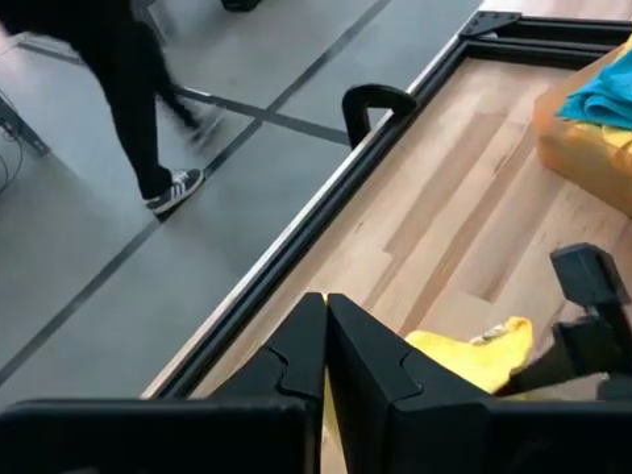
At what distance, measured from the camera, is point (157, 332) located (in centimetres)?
159.2

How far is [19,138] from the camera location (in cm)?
274.0

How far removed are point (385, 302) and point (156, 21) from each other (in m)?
3.956

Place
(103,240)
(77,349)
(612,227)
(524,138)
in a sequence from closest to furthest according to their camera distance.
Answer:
1. (612,227)
2. (524,138)
3. (77,349)
4. (103,240)

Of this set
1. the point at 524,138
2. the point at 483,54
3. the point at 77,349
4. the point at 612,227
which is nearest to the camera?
the point at 612,227

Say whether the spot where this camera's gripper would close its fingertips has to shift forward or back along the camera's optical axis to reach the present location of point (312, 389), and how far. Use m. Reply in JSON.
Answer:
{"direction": "back", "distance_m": 0.050}

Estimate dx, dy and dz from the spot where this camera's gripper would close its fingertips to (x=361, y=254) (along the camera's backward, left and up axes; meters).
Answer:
(-0.338, -0.042, 0.001)

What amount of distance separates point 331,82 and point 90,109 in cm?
179.5

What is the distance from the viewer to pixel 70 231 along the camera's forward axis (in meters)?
2.127

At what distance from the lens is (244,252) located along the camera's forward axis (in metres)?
1.717

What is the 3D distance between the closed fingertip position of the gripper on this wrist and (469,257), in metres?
0.335

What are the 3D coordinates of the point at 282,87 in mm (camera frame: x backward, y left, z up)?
(-2392, 192, 838)

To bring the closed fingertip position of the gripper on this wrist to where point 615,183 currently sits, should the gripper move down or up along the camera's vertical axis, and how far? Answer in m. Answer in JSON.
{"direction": "up", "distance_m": 0.067}

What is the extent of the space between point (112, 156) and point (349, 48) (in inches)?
59.80

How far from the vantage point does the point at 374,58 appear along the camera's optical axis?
90.85 inches

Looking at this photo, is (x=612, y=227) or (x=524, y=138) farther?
(x=524, y=138)

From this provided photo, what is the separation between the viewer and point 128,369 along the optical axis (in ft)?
4.991

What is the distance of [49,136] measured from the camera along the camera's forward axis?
9.365 feet

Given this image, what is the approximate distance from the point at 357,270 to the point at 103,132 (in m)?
2.741

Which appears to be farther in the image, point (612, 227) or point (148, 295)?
point (148, 295)

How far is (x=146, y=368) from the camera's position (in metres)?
1.505

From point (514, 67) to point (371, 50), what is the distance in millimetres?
1976

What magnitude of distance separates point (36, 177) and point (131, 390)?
180.9 cm

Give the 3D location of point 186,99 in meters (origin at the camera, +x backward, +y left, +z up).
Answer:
(-2.616, 0.811, 0.856)

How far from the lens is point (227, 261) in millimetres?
1712

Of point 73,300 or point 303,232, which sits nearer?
point 303,232

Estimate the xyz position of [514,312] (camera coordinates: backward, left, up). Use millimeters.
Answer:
(-369, -167, -64)
